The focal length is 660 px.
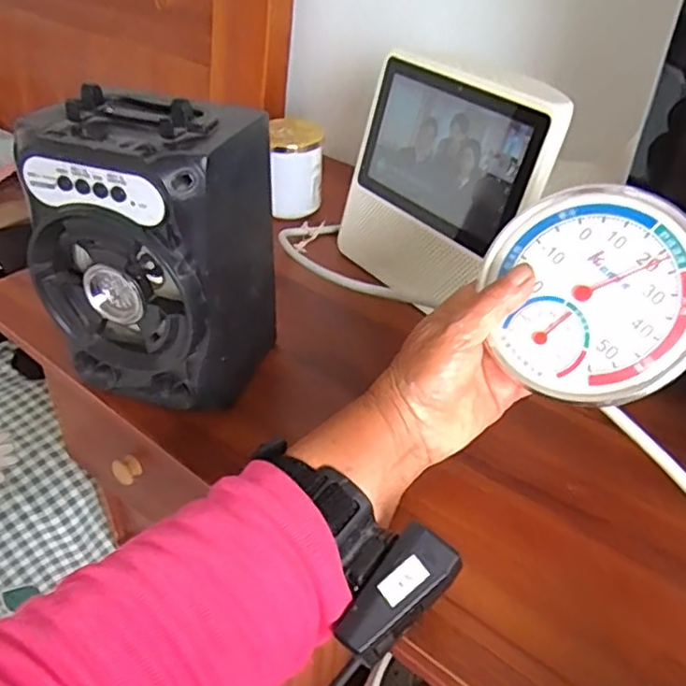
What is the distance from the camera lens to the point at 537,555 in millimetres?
386

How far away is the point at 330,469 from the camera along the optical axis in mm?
340

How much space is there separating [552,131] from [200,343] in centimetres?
27.8

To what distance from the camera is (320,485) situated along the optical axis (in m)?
0.33

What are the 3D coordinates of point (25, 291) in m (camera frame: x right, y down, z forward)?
(-0.276, -0.045, 0.573)

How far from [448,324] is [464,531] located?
0.406ft

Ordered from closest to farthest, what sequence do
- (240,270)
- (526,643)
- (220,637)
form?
(220,637) → (526,643) → (240,270)

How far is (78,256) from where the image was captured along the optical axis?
0.42 m

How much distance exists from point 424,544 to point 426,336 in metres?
0.11

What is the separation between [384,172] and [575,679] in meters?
0.42

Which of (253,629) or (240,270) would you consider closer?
(253,629)

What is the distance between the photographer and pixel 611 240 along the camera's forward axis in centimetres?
36.7

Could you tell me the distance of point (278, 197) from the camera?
65.2 cm

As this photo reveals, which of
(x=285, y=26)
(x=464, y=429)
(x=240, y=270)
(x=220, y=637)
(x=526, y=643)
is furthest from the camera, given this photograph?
(x=285, y=26)

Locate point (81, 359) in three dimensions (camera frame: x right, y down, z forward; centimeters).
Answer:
(-18.1, 1.1, 45.7)

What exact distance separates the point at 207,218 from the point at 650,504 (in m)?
0.32

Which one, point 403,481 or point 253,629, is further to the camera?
point 403,481

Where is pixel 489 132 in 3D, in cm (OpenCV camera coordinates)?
(10.8, -15.6, 48.7)

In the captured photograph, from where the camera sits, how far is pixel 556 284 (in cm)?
37.6

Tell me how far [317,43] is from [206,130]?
475 millimetres

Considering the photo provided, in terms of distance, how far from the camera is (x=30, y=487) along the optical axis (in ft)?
2.43

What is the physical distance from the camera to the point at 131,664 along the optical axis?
0.859ft

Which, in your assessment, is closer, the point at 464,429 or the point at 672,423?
the point at 464,429
